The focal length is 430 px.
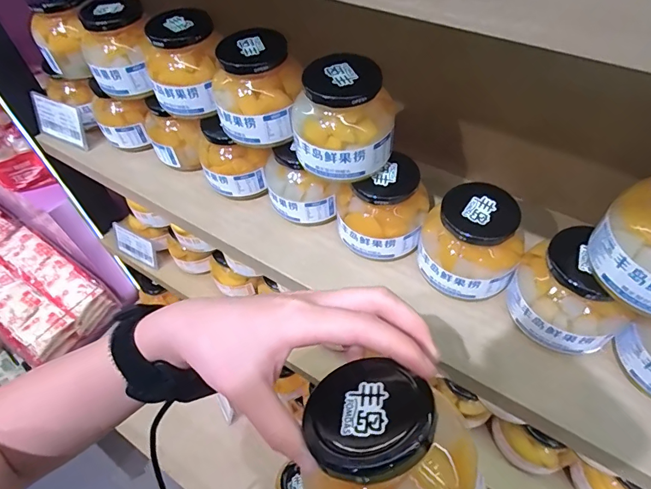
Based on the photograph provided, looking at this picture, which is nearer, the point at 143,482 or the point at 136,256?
the point at 136,256

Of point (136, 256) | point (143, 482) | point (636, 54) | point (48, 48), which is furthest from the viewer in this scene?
point (143, 482)

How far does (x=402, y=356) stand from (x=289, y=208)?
281 millimetres

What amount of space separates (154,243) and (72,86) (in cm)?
26.1

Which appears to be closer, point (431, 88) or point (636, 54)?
point (636, 54)

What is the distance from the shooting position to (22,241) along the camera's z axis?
956 millimetres

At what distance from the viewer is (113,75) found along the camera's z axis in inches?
18.21

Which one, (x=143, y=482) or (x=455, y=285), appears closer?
(x=455, y=285)

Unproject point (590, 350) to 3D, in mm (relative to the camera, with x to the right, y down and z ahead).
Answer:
(221, 88, 359)

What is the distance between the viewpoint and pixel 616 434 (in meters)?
0.34

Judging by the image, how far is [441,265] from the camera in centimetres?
38.4

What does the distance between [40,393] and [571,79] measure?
19.86 inches

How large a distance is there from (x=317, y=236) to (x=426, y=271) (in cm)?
12.8

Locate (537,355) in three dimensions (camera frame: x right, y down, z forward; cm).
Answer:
(18.4, 9.6, 37.3)

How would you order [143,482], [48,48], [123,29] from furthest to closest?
[143,482] > [48,48] > [123,29]

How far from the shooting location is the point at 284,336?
0.697 feet

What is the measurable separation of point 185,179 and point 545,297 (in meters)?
0.43

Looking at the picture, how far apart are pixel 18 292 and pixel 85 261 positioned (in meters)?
0.14

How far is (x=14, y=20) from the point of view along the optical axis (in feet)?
2.43

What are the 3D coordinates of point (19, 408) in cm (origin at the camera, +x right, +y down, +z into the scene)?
(-20.0, 10.7, 27.7)

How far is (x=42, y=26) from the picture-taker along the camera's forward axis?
19.01 inches

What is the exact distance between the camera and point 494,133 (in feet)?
1.51

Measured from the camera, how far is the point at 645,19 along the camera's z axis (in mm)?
137
